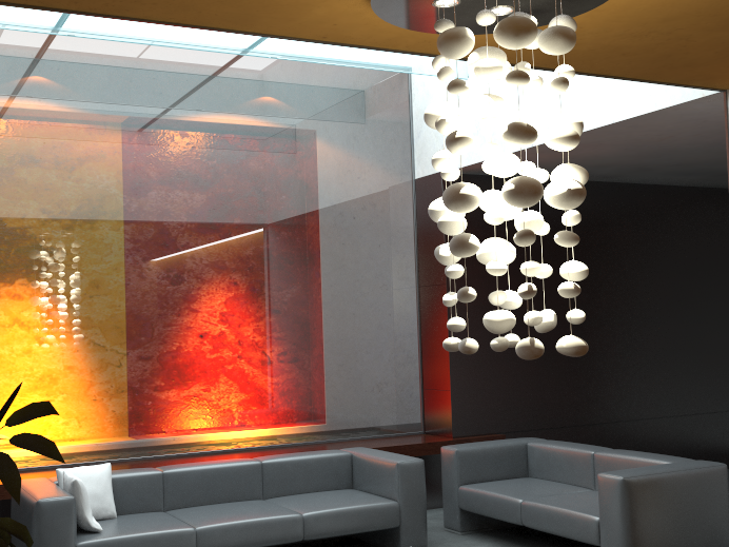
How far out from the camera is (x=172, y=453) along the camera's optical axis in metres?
7.62

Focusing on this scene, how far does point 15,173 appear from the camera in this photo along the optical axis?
23.5 ft

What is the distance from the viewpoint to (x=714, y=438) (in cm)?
1004

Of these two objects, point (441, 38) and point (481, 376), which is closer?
point (441, 38)

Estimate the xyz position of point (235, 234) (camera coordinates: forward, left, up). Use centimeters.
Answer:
(803, 112, 34)

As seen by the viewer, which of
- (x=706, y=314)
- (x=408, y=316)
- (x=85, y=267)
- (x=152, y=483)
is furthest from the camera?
(x=706, y=314)

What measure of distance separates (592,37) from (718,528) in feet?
10.9

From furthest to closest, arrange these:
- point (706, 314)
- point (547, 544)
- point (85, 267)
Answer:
point (706, 314) > point (85, 267) > point (547, 544)

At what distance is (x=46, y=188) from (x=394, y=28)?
394 cm

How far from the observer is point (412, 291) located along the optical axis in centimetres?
888

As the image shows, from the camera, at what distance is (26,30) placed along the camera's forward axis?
6380mm

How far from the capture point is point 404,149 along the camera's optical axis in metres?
8.95

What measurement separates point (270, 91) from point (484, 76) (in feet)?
15.9

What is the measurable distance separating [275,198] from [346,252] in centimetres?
84

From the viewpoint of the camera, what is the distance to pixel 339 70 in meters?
8.65

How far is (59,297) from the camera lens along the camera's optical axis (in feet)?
23.8

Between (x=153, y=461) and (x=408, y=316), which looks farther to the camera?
(x=408, y=316)

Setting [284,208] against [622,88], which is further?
[284,208]

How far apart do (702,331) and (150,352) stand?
5.85m

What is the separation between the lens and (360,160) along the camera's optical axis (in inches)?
343

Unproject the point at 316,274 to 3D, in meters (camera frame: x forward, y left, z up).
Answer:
(8.39, 0.43, -0.01)

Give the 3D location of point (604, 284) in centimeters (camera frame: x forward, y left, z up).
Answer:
(942, -237, -11)

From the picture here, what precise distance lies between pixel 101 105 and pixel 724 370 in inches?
273
